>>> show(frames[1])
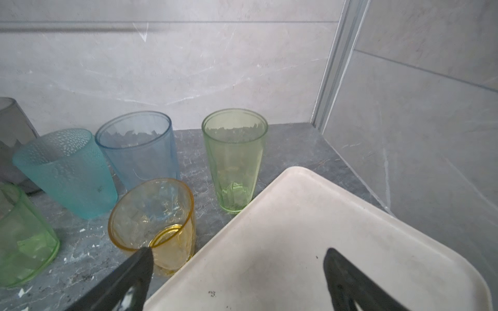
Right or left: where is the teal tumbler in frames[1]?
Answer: left
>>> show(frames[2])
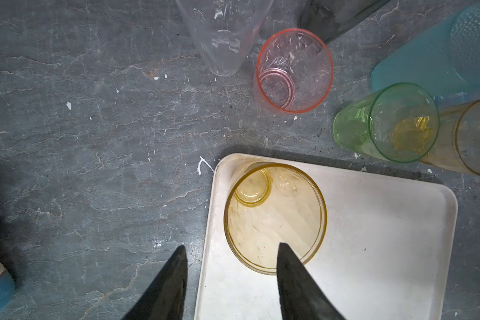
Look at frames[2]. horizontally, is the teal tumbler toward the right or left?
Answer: right
